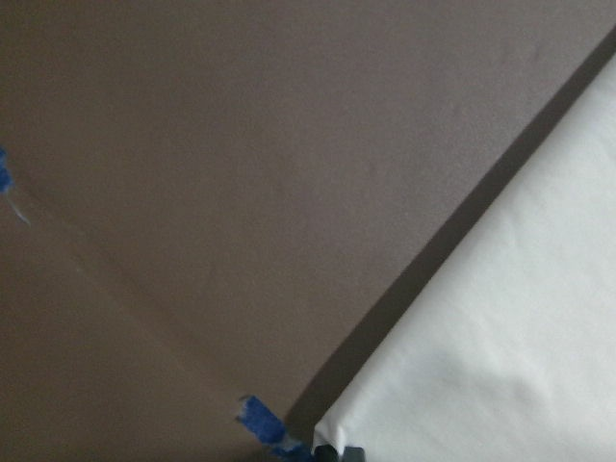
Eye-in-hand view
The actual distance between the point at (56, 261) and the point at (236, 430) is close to 8.6 centimetres.
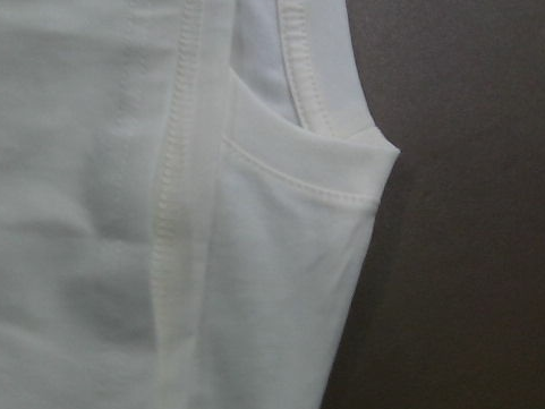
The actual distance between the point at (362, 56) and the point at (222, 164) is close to 7.2 centimetres.
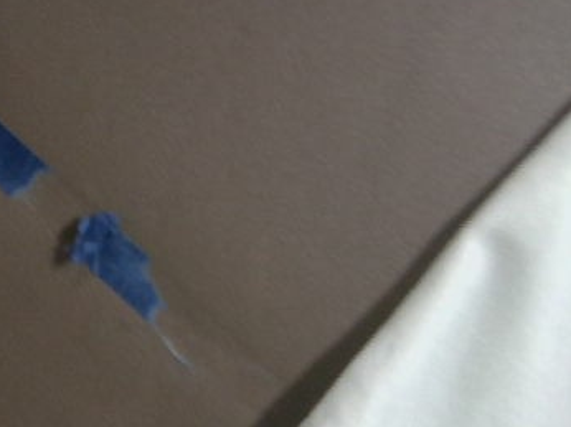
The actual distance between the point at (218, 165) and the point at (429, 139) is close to 4.5 centimetres.
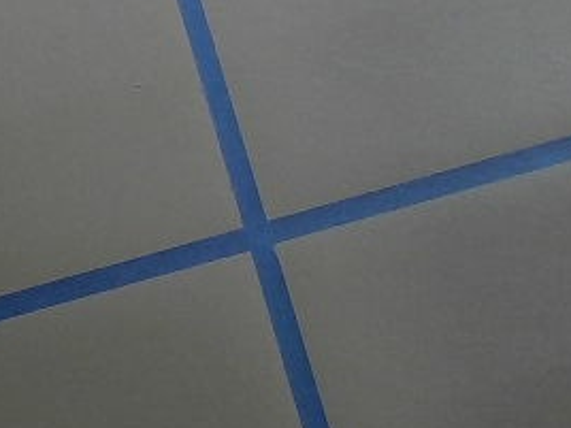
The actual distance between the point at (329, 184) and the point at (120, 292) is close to 9.6 centimetres.
